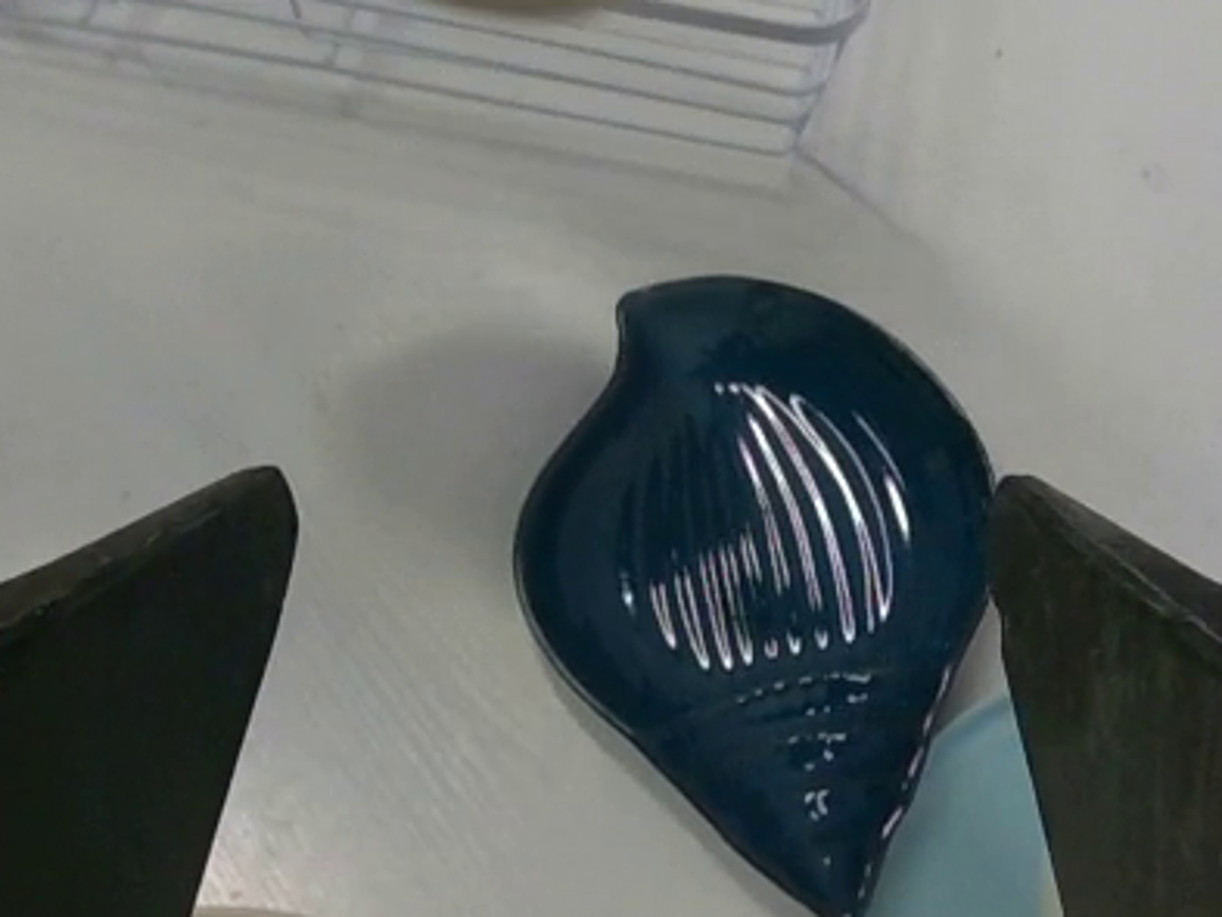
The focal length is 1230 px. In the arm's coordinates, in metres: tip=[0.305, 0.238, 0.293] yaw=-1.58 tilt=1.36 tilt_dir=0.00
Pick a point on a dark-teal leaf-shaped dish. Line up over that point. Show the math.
Dark-teal leaf-shaped dish: at (747, 570)
Where the gripper would land: (683, 789)
Error right in the image ≈ 0.020 m
Error up in the image ≈ 0.068 m
Image right, in the arm's axes = (cos(yaw), sin(yaw)) = (cos(-1.58), sin(-1.58)) = (-0.009, -1.000)
Image up, in the arm's axes = (-sin(yaw), cos(yaw)) = (1.000, -0.009)
Move = error right × image right + error up × image up = 0.020 × (-0.009, -1.000) + 0.068 × (1.000, -0.009) = (0.068, -0.021) m
Goal = tip + move = (0.305, 0.238) + (0.068, -0.021) = (0.373, 0.217) m
Distance to move = √(0.068² + (-0.021)²) = 0.071 m
Lined up already (within 0.02 m)? 0.071 ≥ 0.02, so no
